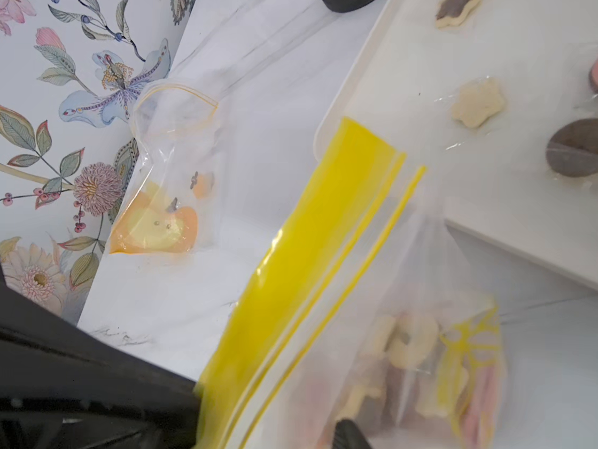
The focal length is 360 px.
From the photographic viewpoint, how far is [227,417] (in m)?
0.088

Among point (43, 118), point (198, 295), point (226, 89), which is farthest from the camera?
point (43, 118)

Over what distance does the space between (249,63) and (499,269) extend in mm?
377

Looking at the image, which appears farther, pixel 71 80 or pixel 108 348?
pixel 71 80

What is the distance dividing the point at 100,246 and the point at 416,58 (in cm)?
58.6

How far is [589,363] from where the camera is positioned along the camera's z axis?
0.647 ft

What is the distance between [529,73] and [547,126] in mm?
39

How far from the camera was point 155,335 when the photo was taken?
41.8cm

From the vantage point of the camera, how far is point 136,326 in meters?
0.449

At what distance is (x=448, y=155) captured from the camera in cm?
27.0

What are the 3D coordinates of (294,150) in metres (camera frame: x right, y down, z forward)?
(-0.009, -0.069, 0.373)

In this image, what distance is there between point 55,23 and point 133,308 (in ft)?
1.433

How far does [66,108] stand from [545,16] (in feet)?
2.035

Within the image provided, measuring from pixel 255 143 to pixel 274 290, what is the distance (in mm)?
348

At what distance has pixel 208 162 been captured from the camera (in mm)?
458

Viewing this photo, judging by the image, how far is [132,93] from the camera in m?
0.637

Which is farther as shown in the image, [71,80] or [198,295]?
[71,80]

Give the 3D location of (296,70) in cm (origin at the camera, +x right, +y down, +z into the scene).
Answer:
(-0.7, -15.6, 41.1)

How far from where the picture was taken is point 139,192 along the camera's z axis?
0.411 m

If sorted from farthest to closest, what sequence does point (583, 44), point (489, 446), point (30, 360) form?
1. point (583, 44)
2. point (489, 446)
3. point (30, 360)

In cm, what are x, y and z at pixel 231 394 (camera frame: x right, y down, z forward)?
(-1.8, 4.1, 8.8)

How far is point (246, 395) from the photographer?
0.087 m

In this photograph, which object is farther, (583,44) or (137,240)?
(137,240)
